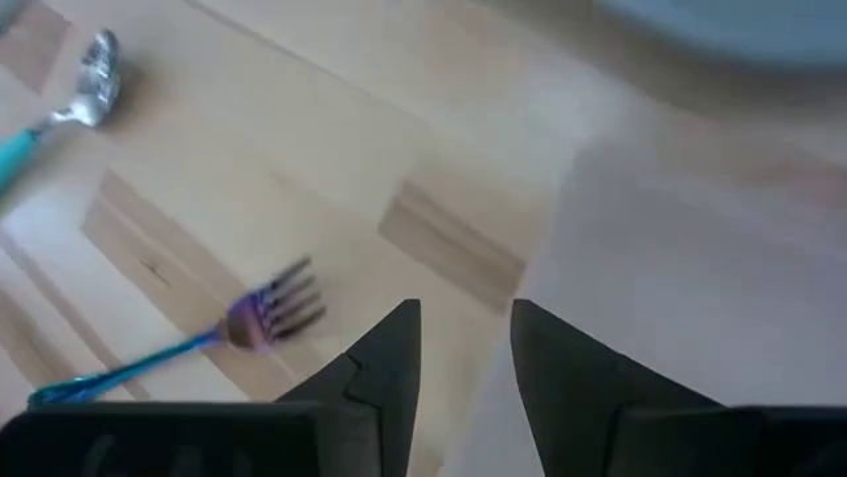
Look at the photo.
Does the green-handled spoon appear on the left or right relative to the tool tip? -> Left.
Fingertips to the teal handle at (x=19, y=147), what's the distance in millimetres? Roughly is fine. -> About 270 millimetres.
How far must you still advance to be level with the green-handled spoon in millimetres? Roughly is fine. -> About 124 millimetres.
